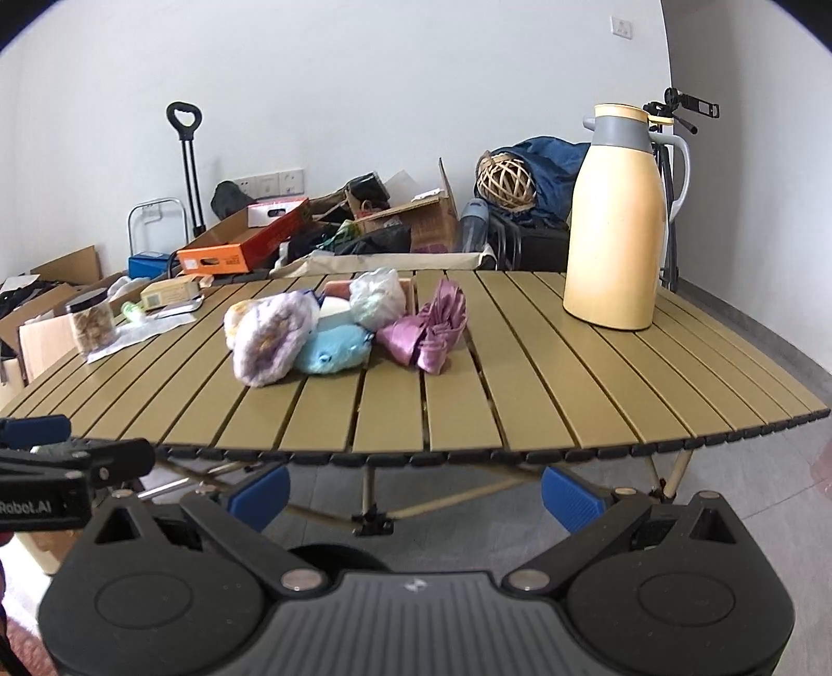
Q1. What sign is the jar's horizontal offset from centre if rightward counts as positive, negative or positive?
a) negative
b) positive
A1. a

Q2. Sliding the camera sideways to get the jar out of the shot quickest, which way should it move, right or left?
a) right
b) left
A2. a

